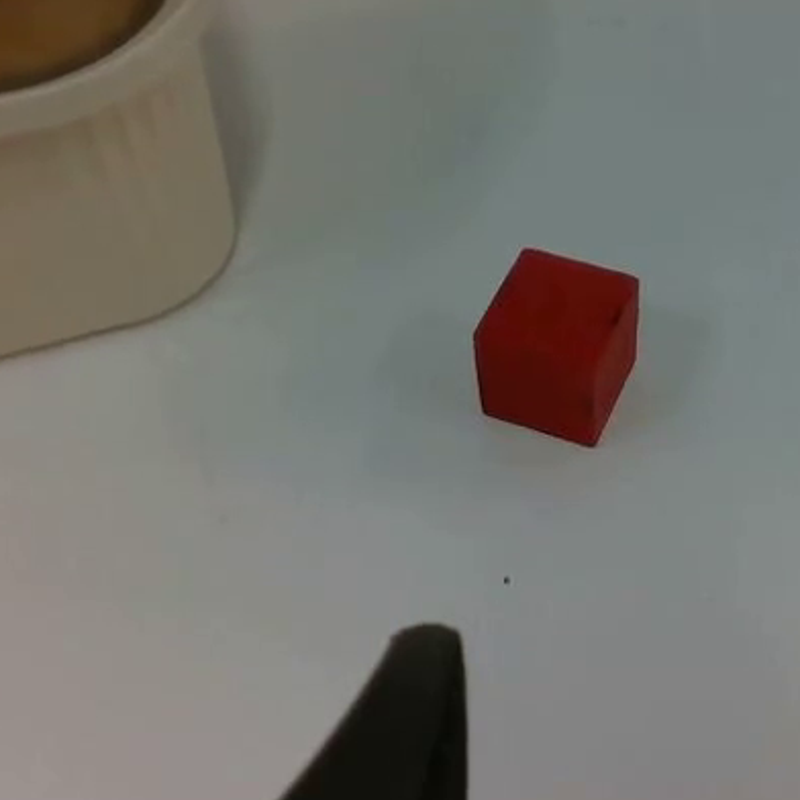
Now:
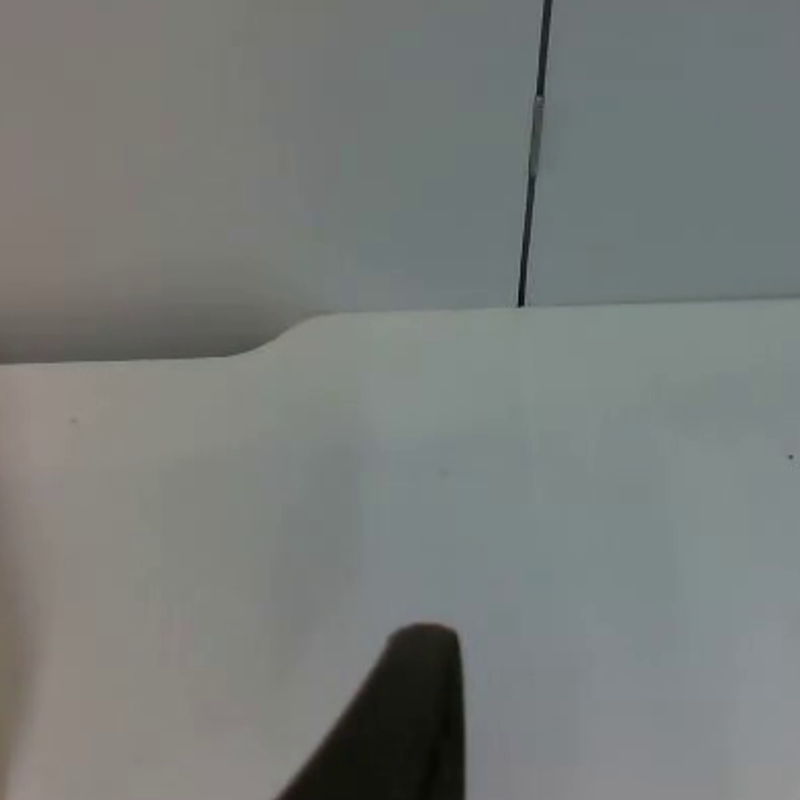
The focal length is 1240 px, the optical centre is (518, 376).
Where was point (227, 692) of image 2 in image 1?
[424, 166]
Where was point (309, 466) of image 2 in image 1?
[497, 20]
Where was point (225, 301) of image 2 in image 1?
out of view
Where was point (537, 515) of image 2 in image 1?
[708, 51]
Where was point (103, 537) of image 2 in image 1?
[318, 66]
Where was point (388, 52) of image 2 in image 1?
out of view
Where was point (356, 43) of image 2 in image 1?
out of view
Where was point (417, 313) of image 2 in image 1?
out of view
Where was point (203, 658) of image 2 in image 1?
[403, 144]
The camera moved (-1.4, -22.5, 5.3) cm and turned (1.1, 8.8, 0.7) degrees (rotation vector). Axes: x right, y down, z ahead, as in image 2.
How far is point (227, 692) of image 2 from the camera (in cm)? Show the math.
Same point in image 1: (424, 166)
Lens distortion: small
Corrected for the turn = (424, 166) rotated by (-1.1, -8.8, -0.7) degrees = (227, 188)
Disparity in y = 188 - 692 = -504 px
Pixels from centre = 188 - 376 = -188 px
Depth = (focal length × move down - pixels from centre × move ahead) / disparity = (1240 × (-22.5) - (-188) × 5.3) / (-504) = (-27900 - (-996.4)) / (-504) = -26903.6 / (-504) = 53.4 cm
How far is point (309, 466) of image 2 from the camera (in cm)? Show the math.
Same point in image 1: (497, 20)
Lens distortion: small
Corrected for the turn = (497, 20) rotated by (-1.1, -8.8, -0.7) degrees = (301, 42)
Disparity in y = 42 - 466 = -424 px
Pixels from centre = 42 - 376 = -334 px
Depth = (focal length × move down - pixels from centre × move ahead) / disparity = (1240 × (-22.5) - (-334) × 5.3) / (-424) = (-27900 - (-1770.2)) / (-424) = -26129.8 / (-424) = 61.6 cm
